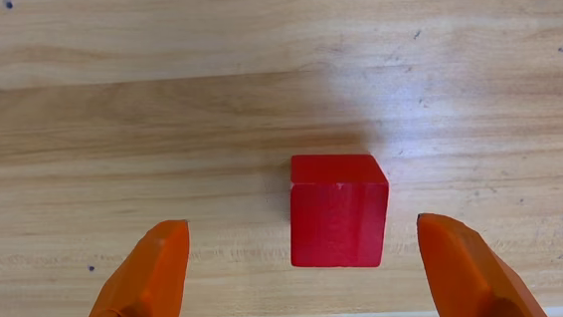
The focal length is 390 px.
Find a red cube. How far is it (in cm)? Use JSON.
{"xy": [338, 190], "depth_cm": 15.6}
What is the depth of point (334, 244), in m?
0.167
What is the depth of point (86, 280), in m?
0.230
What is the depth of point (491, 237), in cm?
21.1
